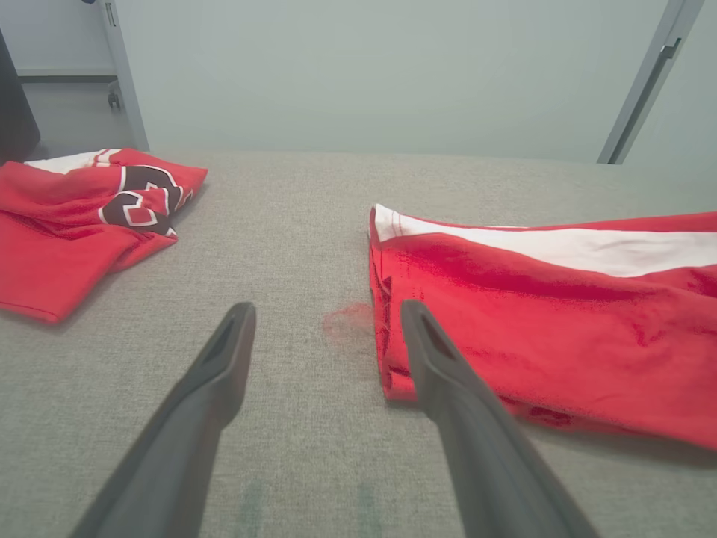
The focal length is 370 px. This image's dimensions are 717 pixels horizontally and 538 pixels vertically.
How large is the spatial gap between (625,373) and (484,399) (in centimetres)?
17.3

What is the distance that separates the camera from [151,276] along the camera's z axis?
9.36 inches

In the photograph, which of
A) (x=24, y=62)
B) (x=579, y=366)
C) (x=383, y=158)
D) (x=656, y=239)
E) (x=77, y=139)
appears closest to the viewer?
(x=579, y=366)

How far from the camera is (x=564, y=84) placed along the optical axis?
2.363 ft

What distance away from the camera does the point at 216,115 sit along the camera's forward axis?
2.331ft

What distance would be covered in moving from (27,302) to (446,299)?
9.66 inches

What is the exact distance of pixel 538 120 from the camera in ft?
2.50

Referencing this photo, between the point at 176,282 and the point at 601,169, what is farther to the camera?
the point at 601,169

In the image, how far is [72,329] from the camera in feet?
0.66

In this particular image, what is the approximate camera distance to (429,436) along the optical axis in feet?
0.58

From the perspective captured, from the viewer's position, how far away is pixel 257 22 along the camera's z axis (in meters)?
0.61

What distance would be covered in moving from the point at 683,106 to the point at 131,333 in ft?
3.43

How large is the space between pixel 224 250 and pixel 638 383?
258mm

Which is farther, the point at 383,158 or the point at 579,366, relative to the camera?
the point at 383,158

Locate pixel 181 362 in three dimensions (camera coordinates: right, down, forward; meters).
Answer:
(-0.094, 0.050, 0.193)

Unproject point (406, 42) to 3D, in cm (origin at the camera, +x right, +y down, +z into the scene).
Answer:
(8.6, -40.5, 65.5)

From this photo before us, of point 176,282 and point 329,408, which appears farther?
point 176,282

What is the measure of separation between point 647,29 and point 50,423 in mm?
985

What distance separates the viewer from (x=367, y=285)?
0.805ft

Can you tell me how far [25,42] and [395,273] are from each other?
9.278 feet

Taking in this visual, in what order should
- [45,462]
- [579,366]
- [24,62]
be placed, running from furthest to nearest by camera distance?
[24,62] > [579,366] > [45,462]

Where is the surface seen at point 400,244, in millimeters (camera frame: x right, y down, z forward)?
(28, -16, 252)

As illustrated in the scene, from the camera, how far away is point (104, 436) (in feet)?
0.54
